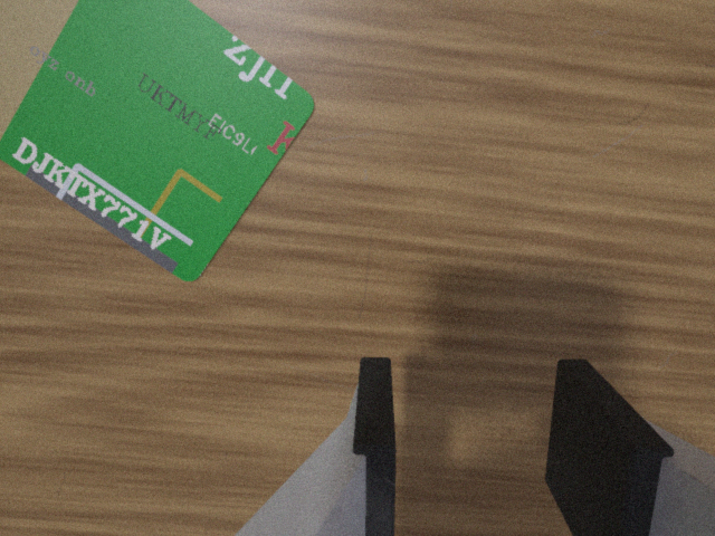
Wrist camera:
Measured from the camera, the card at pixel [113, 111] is 0.113 m away.
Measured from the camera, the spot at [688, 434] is 0.130 m away.
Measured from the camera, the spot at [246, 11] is 0.108 m away.
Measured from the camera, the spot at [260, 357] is 0.127 m away.
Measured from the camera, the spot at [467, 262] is 0.120 m away.
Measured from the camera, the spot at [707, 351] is 0.124 m away.
